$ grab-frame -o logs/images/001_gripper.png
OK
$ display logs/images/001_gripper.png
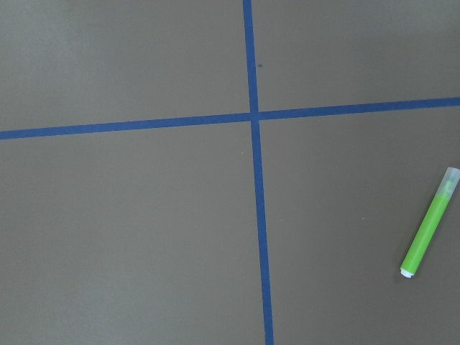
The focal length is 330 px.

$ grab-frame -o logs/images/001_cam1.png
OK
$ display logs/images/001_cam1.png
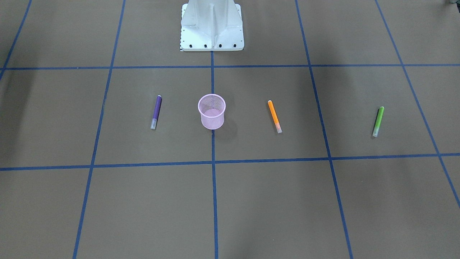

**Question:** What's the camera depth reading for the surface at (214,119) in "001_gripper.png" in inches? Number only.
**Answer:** 15.8

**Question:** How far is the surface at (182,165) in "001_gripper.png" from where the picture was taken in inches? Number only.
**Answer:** 15.9

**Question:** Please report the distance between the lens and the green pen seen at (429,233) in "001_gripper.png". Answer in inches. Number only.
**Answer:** 15.0

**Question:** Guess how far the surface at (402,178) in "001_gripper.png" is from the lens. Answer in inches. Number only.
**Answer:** 15.5

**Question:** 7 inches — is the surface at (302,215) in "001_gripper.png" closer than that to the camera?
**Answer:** no

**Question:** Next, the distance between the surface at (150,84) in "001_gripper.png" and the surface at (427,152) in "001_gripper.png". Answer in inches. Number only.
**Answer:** 13.4

